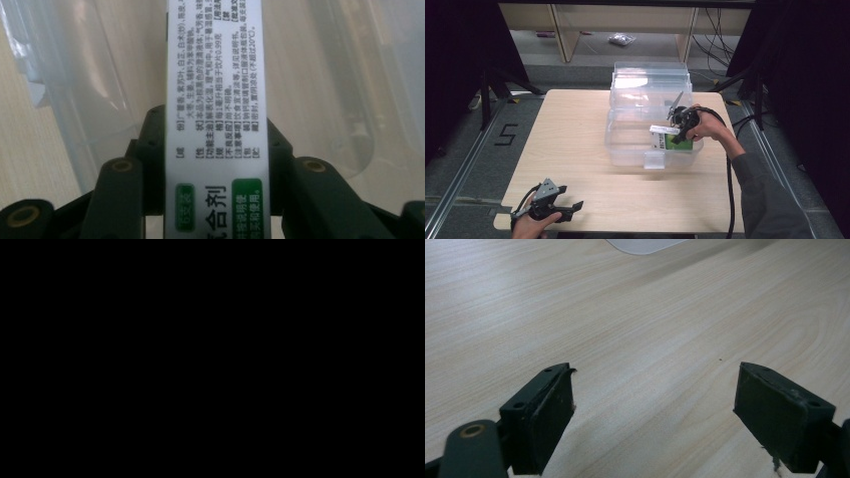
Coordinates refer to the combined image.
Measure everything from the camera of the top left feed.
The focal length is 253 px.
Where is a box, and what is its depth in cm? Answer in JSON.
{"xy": [214, 85], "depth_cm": 7.5}
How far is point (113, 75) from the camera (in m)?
0.20
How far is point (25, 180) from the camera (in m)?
0.20
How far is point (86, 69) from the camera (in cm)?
20.1
